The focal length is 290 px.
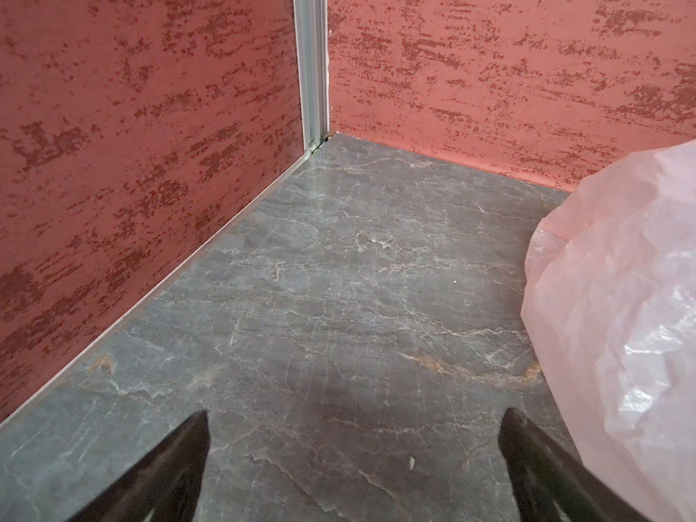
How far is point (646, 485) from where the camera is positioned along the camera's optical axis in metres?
0.115

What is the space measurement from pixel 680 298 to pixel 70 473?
1.043 ft

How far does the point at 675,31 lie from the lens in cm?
28.0

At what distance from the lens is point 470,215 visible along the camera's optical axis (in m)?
0.343

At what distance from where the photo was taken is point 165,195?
0.302m

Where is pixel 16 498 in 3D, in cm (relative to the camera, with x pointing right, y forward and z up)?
(-18.3, 16.6, -12.2)

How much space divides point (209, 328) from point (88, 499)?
0.353 feet

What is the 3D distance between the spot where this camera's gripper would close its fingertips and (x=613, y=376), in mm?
118

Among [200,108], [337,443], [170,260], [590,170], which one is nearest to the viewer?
[337,443]

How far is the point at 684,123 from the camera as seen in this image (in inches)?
12.47

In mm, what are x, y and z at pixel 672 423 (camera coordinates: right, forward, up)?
(123, 109, -58)

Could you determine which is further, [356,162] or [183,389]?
[356,162]

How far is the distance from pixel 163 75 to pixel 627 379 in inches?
14.80

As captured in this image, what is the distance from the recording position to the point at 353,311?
0.252 metres

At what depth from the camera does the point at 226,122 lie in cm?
34.5

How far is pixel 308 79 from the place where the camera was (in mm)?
441

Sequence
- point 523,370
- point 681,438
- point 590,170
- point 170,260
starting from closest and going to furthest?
1. point 681,438
2. point 523,370
3. point 170,260
4. point 590,170

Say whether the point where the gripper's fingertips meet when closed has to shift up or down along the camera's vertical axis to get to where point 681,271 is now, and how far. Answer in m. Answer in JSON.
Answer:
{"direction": "up", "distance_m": 0.046}

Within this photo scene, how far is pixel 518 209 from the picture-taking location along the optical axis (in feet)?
1.154

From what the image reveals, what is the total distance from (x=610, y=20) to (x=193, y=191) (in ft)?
1.549

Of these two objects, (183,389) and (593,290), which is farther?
(183,389)

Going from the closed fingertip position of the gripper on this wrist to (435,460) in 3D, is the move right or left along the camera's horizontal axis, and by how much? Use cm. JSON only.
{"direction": "right", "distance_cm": 5.3}

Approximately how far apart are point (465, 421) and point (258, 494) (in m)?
0.135

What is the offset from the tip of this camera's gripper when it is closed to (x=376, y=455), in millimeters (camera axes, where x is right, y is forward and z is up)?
(17, 88, -62)

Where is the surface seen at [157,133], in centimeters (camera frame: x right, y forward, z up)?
(-17.7, 27.6, 11.1)

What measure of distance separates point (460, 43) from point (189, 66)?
31.2 centimetres
